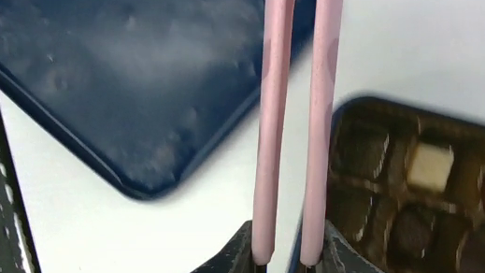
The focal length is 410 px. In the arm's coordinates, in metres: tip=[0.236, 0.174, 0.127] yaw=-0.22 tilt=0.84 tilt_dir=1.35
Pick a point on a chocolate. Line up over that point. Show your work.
Chocolate: at (429, 168)
Going straight down, the gripper lands at: (288, 199)
Error right in the picture ~ 0.081 m
Error up in the picture ~ 0.020 m
Picture right, in the arm's axes = (cos(yaw), sin(yaw)) = (cos(-0.22), sin(-0.22)) = (0.976, -0.218)
Picture up, in the arm's axes = (-sin(yaw), cos(yaw)) = (0.218, 0.976)
Move = error right * picture right + error up * picture up = 0.081 * (0.976, -0.218) + 0.020 * (0.218, 0.976) = (0.083, 0.002) m
Goal = tip + move = (0.236, 0.174) + (0.083, 0.002) = (0.319, 0.176) m
Distance to move = sqrt(0.083**2 + 0.002**2) = 0.083 m
Already lined up (within 0.02 m)? 0.083 >= 0.02, so no
